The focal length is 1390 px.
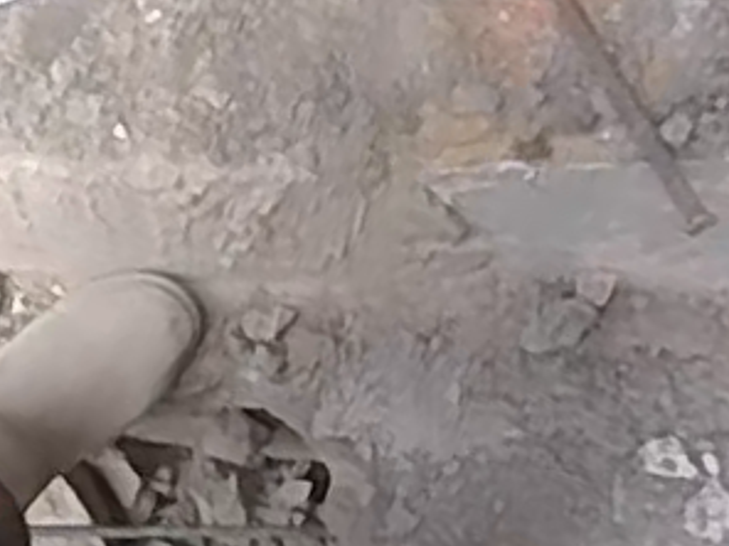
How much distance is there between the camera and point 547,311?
1170 millimetres

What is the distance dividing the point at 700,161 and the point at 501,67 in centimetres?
14.5

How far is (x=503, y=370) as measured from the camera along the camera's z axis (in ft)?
3.850

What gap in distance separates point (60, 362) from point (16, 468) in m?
0.103

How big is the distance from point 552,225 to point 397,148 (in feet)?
0.471

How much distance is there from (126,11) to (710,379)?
0.576 meters

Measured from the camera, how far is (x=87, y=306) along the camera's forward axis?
1.099 meters

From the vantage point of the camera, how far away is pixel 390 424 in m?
1.162

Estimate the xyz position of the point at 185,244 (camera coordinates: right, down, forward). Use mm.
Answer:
(-140, -22, 1075)

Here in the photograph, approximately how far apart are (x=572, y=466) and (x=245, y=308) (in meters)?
0.302

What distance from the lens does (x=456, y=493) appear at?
1151 millimetres

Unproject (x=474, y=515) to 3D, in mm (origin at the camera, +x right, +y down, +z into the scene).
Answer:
(89, 199, 1148)

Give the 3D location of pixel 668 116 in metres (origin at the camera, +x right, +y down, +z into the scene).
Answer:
(0.192, -0.099, 0.902)

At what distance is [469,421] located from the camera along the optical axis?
1165 mm

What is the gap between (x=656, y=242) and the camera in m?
1.095

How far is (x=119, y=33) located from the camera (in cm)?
95.6

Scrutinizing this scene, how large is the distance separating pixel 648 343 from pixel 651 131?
1.079 feet

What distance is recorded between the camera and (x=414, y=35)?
37.38 inches
